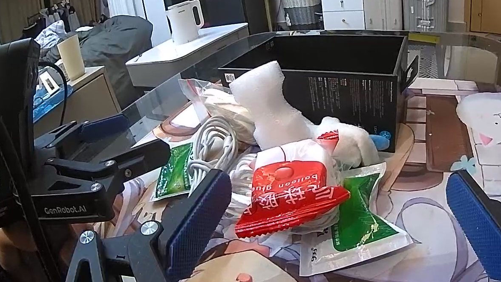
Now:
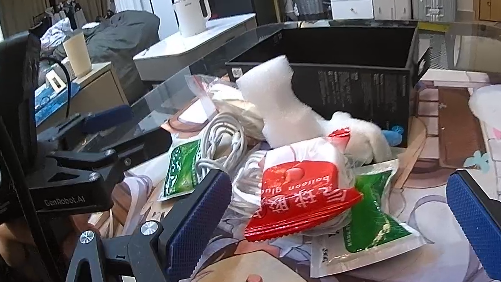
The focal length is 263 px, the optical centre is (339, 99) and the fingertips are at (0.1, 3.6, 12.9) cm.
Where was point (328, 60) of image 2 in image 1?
[318, 67]
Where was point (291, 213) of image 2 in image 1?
[280, 210]
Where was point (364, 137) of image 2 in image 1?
[352, 141]
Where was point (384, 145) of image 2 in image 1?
[371, 149]
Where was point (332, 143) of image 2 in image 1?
[321, 145]
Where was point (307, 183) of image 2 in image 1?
[297, 181]
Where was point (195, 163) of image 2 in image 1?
[187, 164]
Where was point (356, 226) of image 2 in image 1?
[344, 226]
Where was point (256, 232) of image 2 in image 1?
[246, 228]
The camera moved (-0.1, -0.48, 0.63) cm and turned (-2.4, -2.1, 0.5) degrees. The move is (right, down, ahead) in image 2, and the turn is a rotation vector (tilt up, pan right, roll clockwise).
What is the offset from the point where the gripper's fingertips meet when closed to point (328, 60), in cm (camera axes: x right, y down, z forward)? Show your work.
Match in image 1: (318, 67)
Lens distortion: small
Corrected for the turn = (318, 67) rotated by (2.4, 2.1, -0.5) degrees = (327, 56)
Shift in y = 56 - 60 = -4 px, too small to triangulate
Depth by eye ≈ 32.4 cm
Right of the camera = (x - centre x) · depth / focal length = (328 - 339) · 32.4 / 263 = -1.4 cm
Down from the camera = (y - centre y) · depth / focal length = (60 - 99) · 32.4 / 263 = -4.8 cm
Offset = (right, down, depth) - fingertips = (-1.4, -4.8, 32.4) - (0.1, 3.6, 12.9) = (-1.5, -8.4, 19.5) cm
Between the fingers? no
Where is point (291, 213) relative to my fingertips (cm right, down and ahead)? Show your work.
Match in image 1: (280, 210)
Lens distortion: significant, but it mostly cancels in the depth
Corrected for the turn = (280, 210) rotated by (2.4, 2.1, -0.5) degrees = (292, 197)
Shift in y = 197 - 213 = -16 px
Pixels from centre = 197 - 99 = 98 px
Depth = (focal length · move down - pixels from centre · move ahead) / shift = (263 · (-0.48) - 98 · 0.63) / (-16) = (-126.24 - 61.74) / (-16) = -187.98 / (-16) = 11.7 cm
Right of the camera ≈ -2.3 cm
Down from the camera ≈ 5.5 cm
Offset = (right, down, depth) - fingertips = (-2.3, 5.5, 11.7) - (0.1, 3.6, 12.9) = (-2.4, 1.9, -1.2) cm
Between the fingers? maybe
